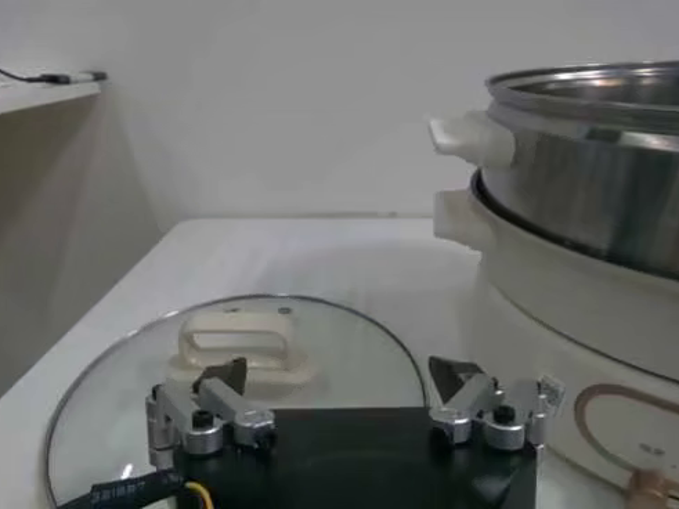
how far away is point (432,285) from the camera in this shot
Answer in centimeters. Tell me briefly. The z-distance from the camera to point (432,285) is 50.1 centimeters.
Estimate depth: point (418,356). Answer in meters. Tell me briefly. The estimated depth of point (418,356) from the camera is 0.394 meters.
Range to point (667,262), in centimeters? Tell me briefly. The z-distance from the camera to point (667,262) is 20.8 centimeters.
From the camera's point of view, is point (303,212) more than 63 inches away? No
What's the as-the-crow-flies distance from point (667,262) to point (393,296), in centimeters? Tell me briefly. The distance of point (667,262) from point (393,296) is about 29.2 centimeters.
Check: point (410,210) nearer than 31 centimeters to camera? No
